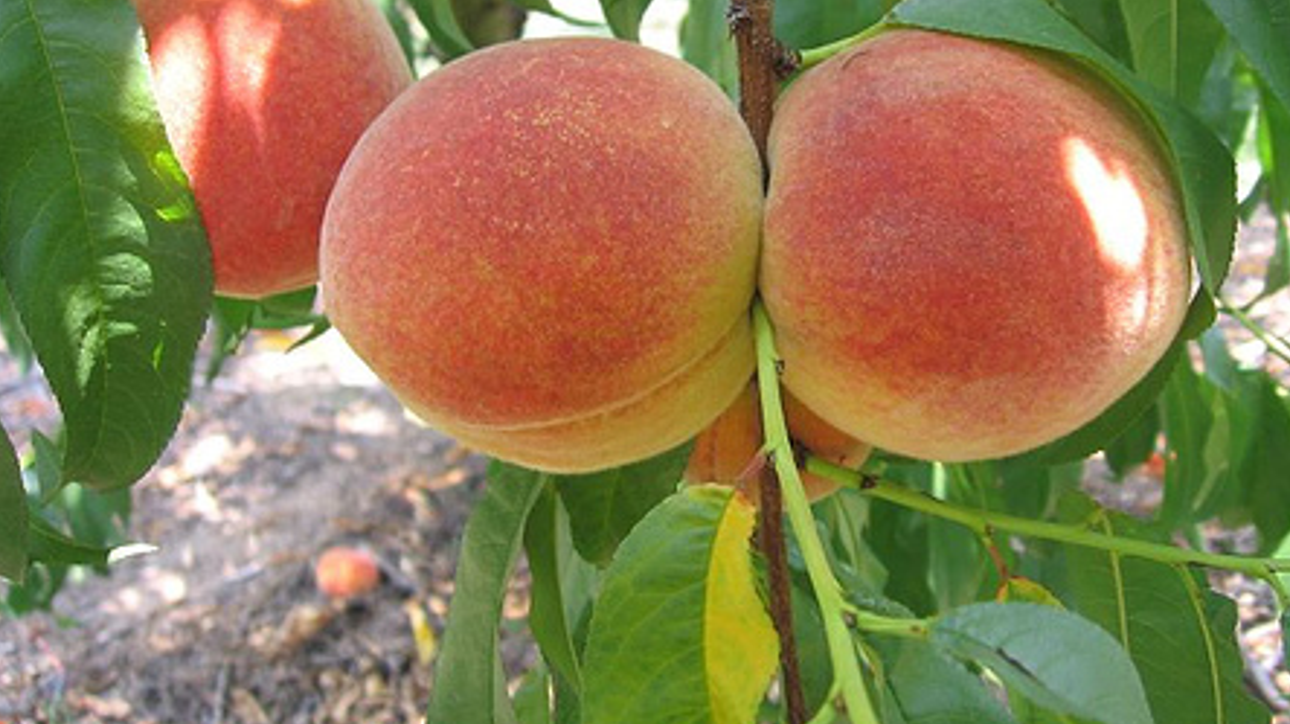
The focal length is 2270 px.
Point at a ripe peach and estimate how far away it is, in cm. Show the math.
Pixel: (550, 254)
Opposite edges: (329, 231), (753, 271)
Apparent size = √((753 − 329)² + (271 − 231)²) = 426 px
Physical size ≈ 7.4 cm
Depth = focal length × physical size ÷ apparent size = 2270 × 7.4 ÷ 426 = 39.4 cm
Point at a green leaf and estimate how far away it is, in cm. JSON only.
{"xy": [1070, 42], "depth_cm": 39.2}
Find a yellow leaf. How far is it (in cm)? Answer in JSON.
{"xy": [736, 626], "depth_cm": 37.5}
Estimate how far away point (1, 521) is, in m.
0.416
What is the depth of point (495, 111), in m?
0.397
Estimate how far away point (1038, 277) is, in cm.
38.3
